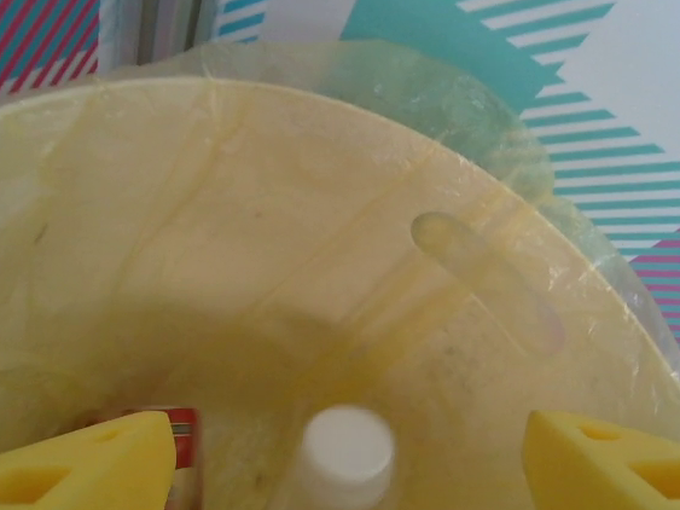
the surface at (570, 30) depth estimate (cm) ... 17.9
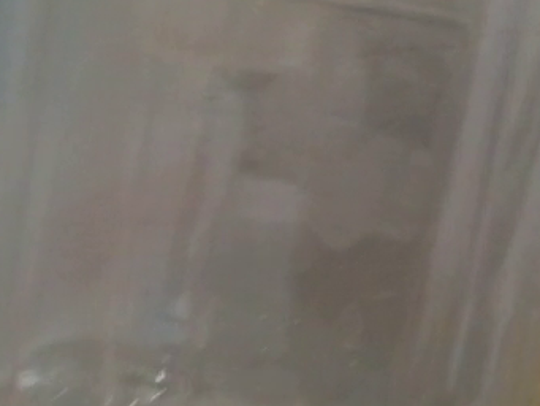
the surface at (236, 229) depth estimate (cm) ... 10.7
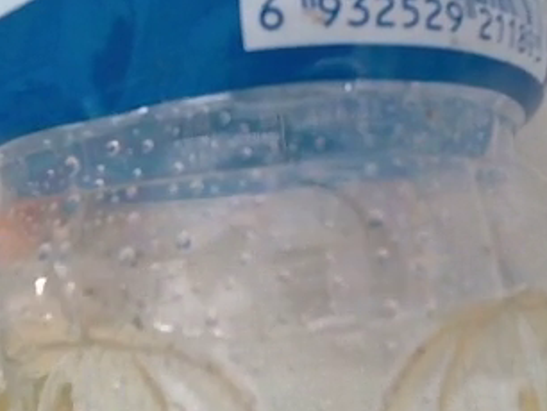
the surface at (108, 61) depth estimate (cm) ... 6.0
